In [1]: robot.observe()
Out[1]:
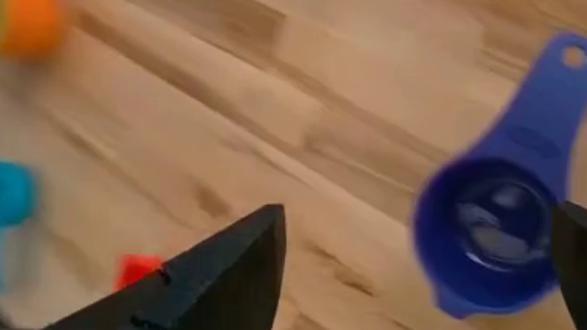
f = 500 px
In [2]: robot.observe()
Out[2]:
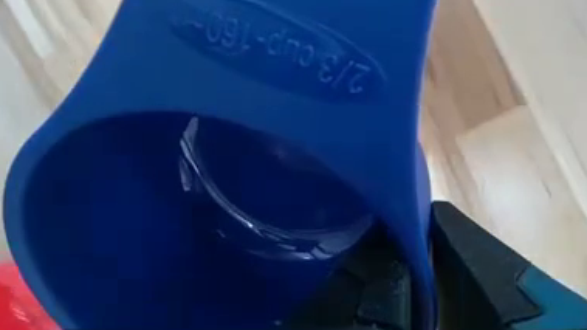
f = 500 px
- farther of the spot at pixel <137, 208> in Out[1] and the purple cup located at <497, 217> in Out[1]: The spot at pixel <137, 208> in Out[1]
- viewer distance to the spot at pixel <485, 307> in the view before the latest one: 229 mm
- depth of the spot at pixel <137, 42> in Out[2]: 85 mm
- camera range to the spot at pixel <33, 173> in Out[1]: 537 mm
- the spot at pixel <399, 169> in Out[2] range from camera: 80 mm
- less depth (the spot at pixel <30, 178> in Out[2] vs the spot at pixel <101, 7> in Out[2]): The spot at pixel <30, 178> in Out[2]
